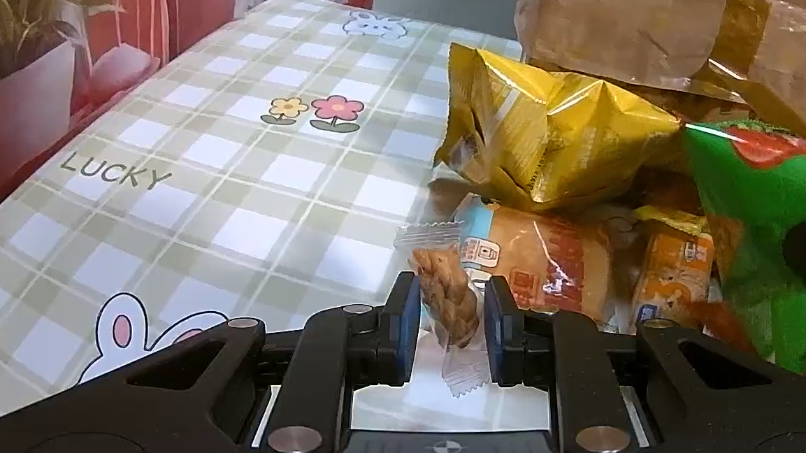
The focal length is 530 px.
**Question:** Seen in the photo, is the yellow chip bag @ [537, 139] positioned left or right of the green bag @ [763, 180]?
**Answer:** left

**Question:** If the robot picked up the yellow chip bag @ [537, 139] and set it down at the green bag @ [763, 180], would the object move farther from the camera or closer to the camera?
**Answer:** closer

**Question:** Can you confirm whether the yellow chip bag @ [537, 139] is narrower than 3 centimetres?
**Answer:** No.

